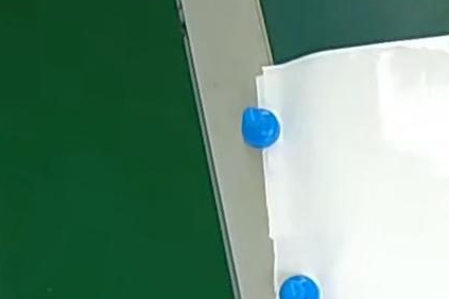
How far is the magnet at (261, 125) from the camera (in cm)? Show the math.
Edge pixels: (260, 106), (260, 151)
Actual size ≈ 2.2 cm
Size in the image = 151 − 106 = 45 px
Focal length ≈ 730 px
Distance from the camera = focal length × actual size ÷ size in the image = 730 × 2.2 ÷ 45 = 35.7 cm
